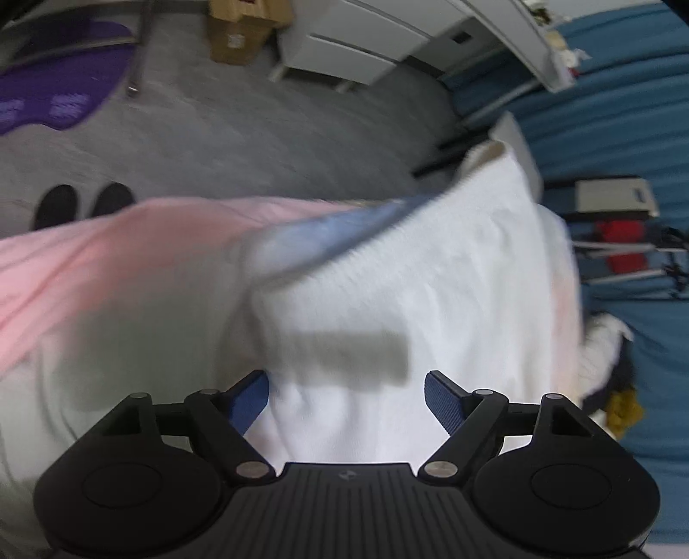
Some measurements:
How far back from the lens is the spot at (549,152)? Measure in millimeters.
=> About 1403mm
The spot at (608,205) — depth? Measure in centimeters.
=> About 96cm
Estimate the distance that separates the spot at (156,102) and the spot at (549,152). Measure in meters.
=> About 1.88m
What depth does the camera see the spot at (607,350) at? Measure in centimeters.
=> About 113cm
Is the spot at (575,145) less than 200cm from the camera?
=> Yes
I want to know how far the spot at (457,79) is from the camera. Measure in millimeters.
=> About 1610mm
